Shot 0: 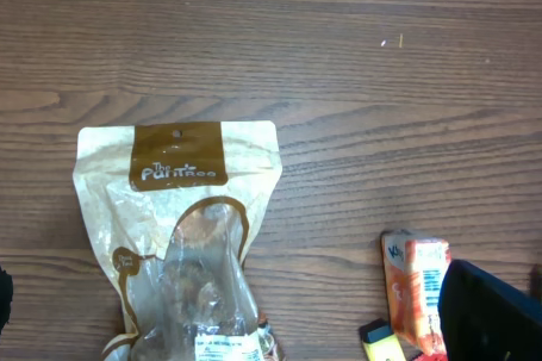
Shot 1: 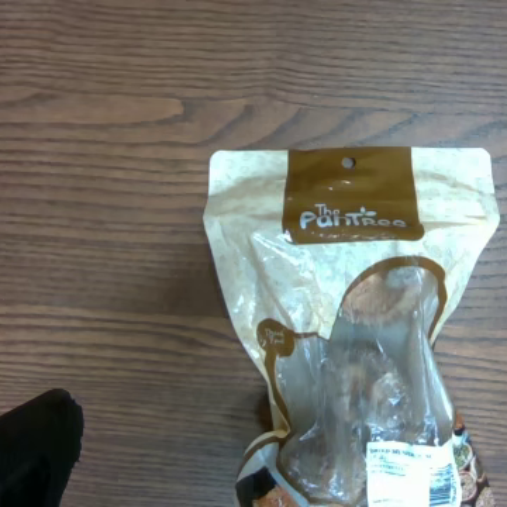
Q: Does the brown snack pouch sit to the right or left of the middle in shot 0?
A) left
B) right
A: A
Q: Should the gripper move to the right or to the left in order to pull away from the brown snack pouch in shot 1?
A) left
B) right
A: A
